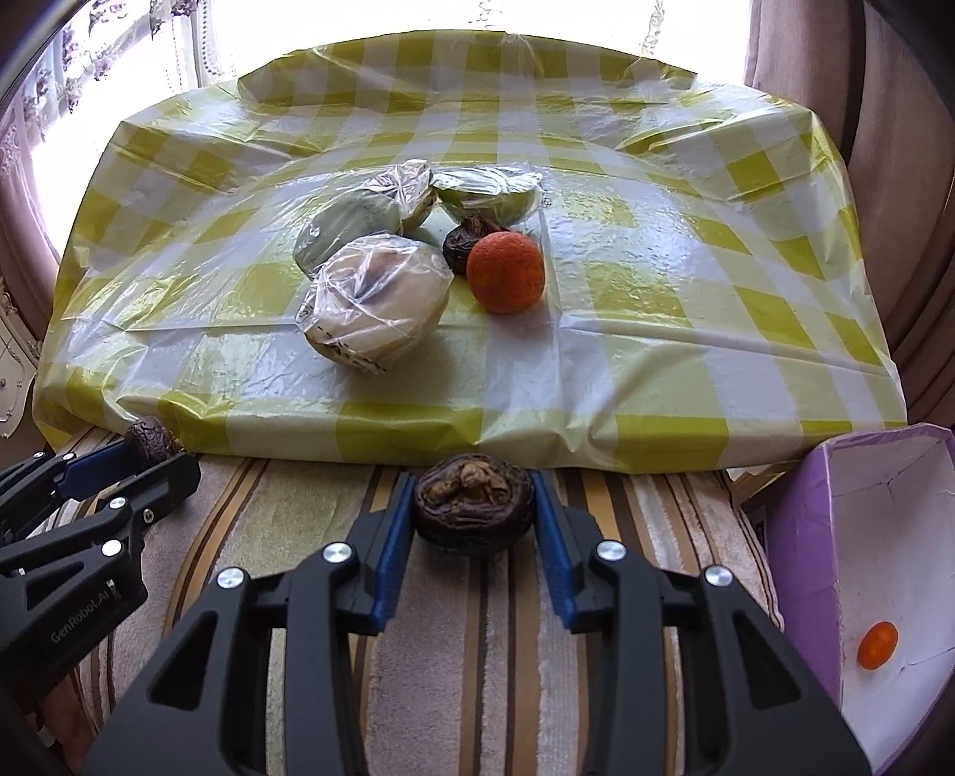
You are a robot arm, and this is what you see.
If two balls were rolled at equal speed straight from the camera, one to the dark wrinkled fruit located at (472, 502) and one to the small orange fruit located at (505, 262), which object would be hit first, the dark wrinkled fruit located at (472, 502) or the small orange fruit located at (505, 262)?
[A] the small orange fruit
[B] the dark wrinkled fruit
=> B
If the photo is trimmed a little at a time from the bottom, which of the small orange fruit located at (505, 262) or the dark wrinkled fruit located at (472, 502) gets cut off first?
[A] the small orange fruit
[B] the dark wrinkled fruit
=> B
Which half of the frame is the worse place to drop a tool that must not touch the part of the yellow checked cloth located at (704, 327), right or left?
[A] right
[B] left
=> A
